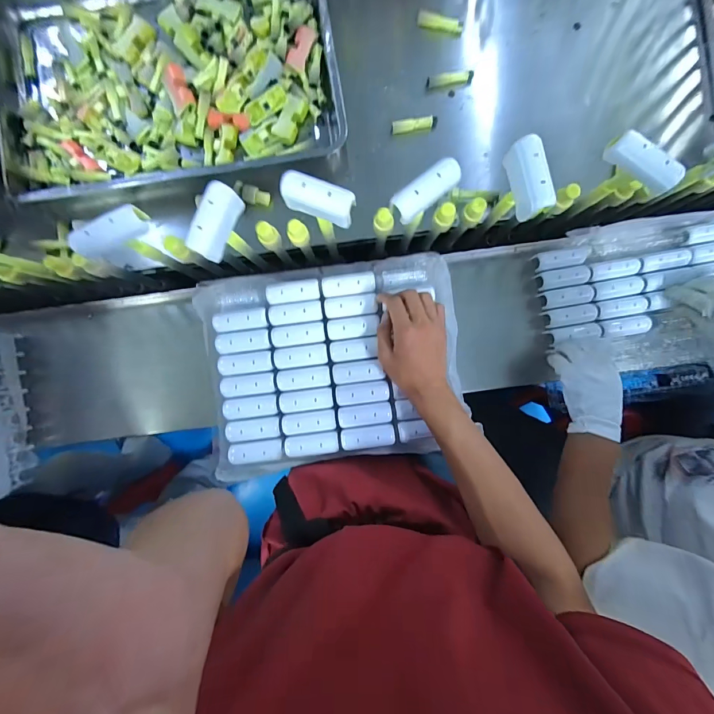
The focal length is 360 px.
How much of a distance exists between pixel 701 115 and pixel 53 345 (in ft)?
4.029

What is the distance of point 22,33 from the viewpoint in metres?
0.650

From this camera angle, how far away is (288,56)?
63.2 cm

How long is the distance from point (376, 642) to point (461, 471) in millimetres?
216

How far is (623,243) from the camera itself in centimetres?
59.9

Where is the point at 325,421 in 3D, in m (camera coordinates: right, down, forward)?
(-0.046, 0.092, 0.512)

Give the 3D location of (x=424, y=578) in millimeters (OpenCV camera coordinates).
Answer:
(57, 187, 301)

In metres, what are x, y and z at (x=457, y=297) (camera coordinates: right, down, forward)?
(0.188, -0.112, 0.667)

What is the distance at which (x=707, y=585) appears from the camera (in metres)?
0.366

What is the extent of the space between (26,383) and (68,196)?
1.083ft

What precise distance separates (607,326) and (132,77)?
91.9 cm

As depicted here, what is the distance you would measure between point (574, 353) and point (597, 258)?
0.598ft

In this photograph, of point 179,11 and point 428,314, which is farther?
point 179,11

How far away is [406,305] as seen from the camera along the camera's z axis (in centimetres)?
47.0

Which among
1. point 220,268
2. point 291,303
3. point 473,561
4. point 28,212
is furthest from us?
point 28,212

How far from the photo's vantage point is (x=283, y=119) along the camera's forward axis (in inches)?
24.32

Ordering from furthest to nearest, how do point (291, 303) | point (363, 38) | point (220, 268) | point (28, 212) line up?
point (363, 38) → point (28, 212) → point (220, 268) → point (291, 303)

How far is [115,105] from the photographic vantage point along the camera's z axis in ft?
2.027

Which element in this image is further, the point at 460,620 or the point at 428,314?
the point at 428,314

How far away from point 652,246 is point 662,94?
1.131 ft

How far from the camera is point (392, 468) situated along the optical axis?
52.1 cm

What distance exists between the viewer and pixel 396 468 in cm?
52.3

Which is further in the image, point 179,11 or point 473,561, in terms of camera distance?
point 179,11
